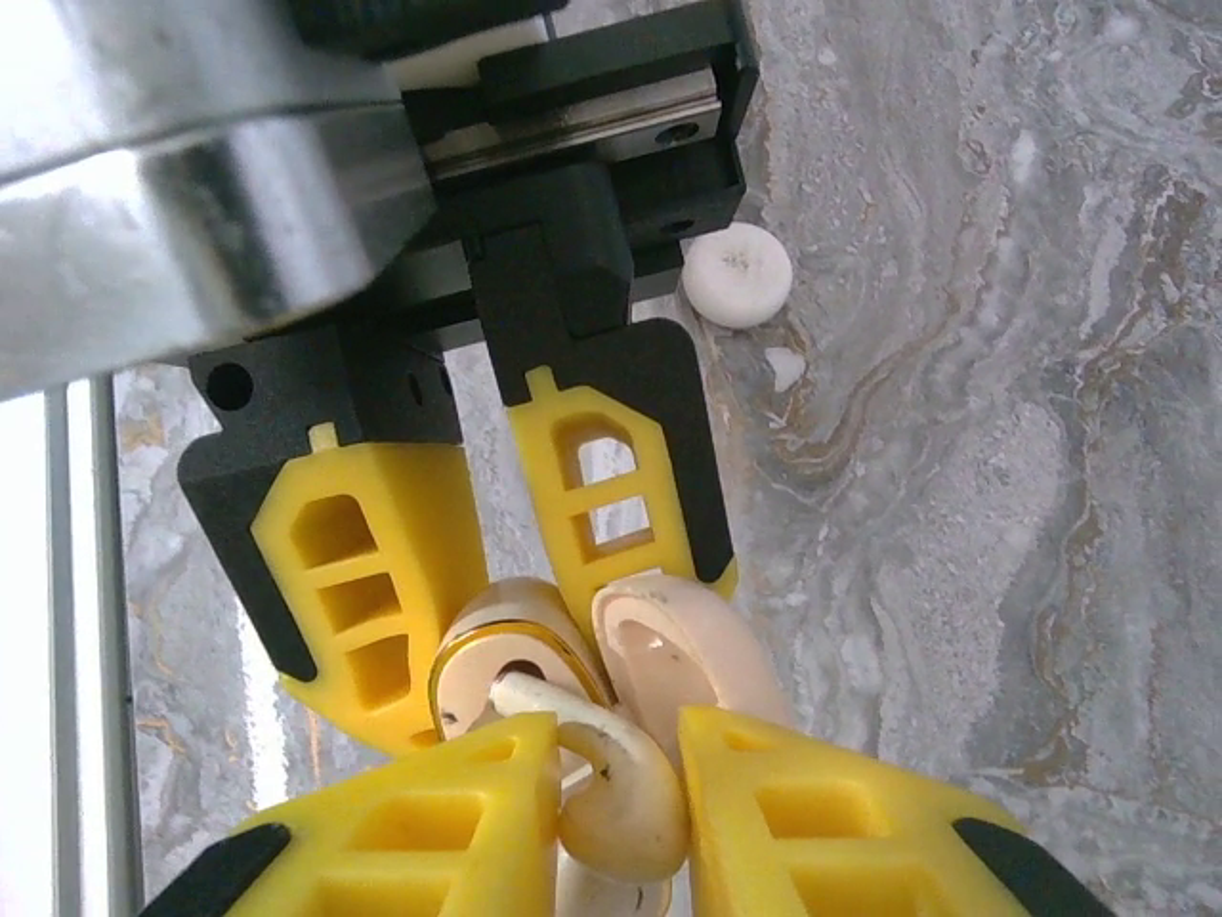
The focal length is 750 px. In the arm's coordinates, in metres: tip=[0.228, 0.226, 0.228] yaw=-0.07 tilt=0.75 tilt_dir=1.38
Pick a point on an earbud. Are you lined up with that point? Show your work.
Earbud: at (621, 812)
Spot straight below the gripper: (622, 741)
Error right in the image ≈ -0.002 m
Error up in the image ≈ -0.007 m
Image right, in the arm's axes = (cos(yaw), sin(yaw)) = (cos(-0.07), sin(-0.07)) = (0.998, -0.070)
Image up, in the arm's axes = (-sin(yaw), cos(yaw)) = (0.070, 0.998)
Move = error right · image right + error up · image up = -0.002 · (0.998, -0.070) + (-0.007) · (0.070, 0.998) = (-0.002, -0.007) m
New position = tip + move = (0.228, 0.226) + (-0.002, -0.007) = (0.226, 0.219) m
Distance to move = √((-0.002)² + (-0.007)²) = 0.007 m
Lined up (within 0.02 m)? 0.007 < 0.02, so yes
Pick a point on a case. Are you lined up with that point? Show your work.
Case: at (501, 660)
Spot straight below the gripper: (622, 741)
Error right in the image ≈ -0.016 m
Error up in the image ≈ 0.010 m
Image right, in the arm's axes = (cos(yaw), sin(yaw)) = (cos(-0.07), sin(-0.07)) = (0.998, -0.070)
Image up, in the arm's axes = (-sin(yaw), cos(yaw)) = (0.070, 0.998)
Move = error right · image right + error up · image up = -0.016 · (0.998, -0.070) + 0.010 · (0.070, 0.998) = (-0.015, 0.011) m
New position = tip + move = (0.228, 0.226) + (-0.015, 0.011) = (0.213, 0.237) m
Distance to move = √((-0.015)² + 0.011²) = 0.019 m
Lined up (within 0.02 m)? 0.019 < 0.02, so yes
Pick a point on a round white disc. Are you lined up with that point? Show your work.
Round white disc: at (737, 274)
Spot straight below the gripper: (622, 741)
Error right in the image ≈ 0.074 m
Error up in the image ≈ 0.179 m
Image right, in the arm's axes = (cos(yaw), sin(yaw)) = (cos(-0.07), sin(-0.07)) = (0.998, -0.070)
Image up, in the arm's axes = (-sin(yaw), cos(yaw)) = (0.070, 0.998)
Move = error right · image right + error up · image up = 0.074 · (0.998, -0.070) + 0.179 · (0.070, 0.998) = (0.086, 0.173) m
New position = tip + move = (0.228, 0.226) + (0.086, 0.173) = (0.314, 0.399) m
Distance to move = √(0.086² + 0.173²) = 0.193 m
Lined up (within 0.02 m)? 0.193 ≥ 0.02, so no
